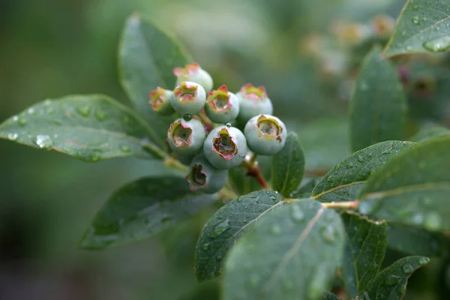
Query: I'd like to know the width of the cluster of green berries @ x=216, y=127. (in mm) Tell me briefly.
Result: roughly 32 millimetres
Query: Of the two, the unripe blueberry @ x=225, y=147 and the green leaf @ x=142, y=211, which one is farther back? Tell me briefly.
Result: The green leaf, I'd say.
